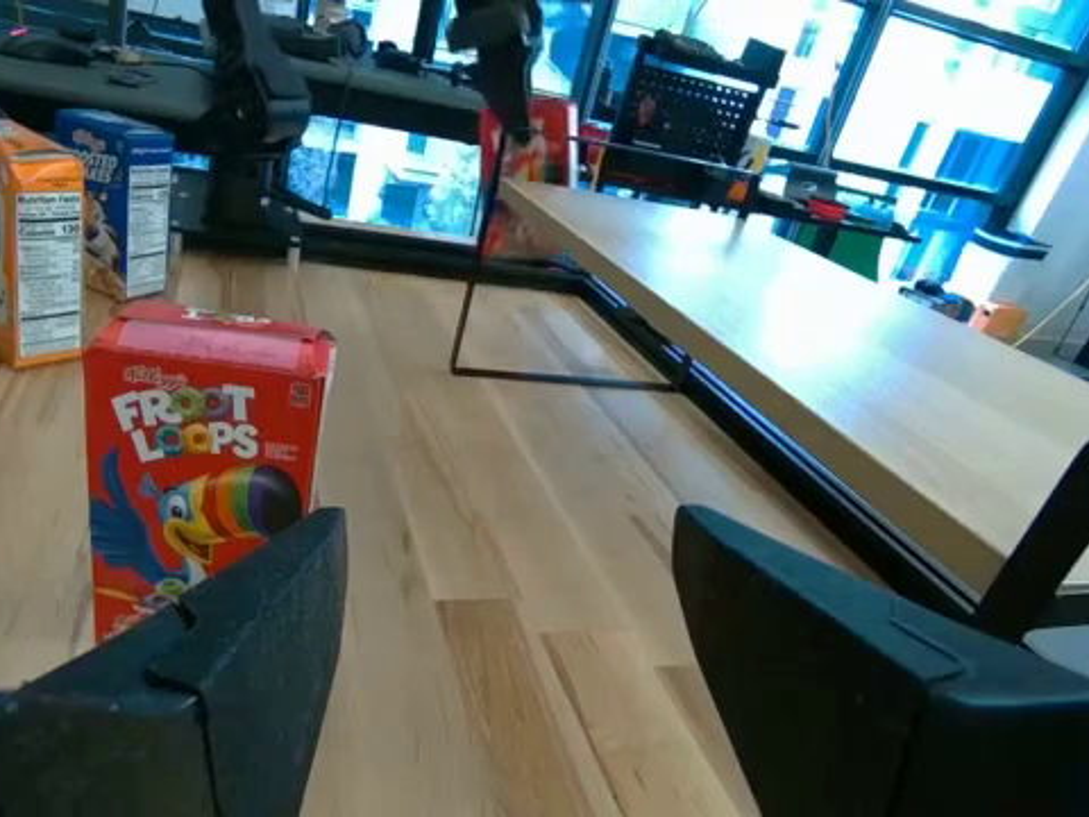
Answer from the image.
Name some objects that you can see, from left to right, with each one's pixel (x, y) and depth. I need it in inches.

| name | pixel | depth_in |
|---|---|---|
| blue cereal box | [125, 159] | 19.8 |
| red cereal box | [203, 430] | 9.2 |

